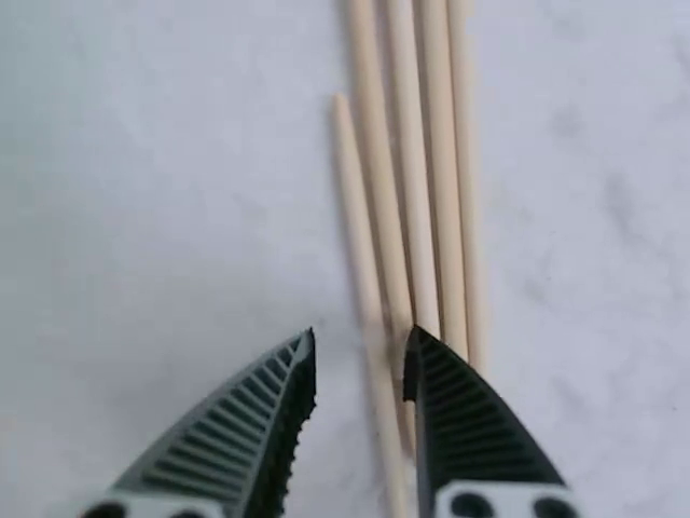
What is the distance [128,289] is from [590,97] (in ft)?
0.44

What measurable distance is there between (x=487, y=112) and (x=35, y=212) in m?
0.12

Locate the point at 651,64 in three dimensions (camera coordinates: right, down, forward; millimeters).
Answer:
(78, -47, 121)

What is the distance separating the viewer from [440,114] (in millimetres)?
125

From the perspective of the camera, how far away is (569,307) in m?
0.14

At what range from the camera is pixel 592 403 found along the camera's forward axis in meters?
0.15

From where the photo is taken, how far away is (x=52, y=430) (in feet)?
0.52

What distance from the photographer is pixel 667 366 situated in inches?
5.80

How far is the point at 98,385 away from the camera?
0.502 ft

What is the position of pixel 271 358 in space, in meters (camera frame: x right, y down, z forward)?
(-0.015, 0.025, 0.116)

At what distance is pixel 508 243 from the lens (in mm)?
137

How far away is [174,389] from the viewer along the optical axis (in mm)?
153

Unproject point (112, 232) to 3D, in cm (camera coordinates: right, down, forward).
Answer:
(-6.2, -0.6, 13.8)

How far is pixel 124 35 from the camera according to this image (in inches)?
4.83

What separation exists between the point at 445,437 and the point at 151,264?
0.09 metres

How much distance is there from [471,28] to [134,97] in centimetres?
8.6

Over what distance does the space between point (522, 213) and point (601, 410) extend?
0.07 metres

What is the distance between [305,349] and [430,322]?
0.134 feet
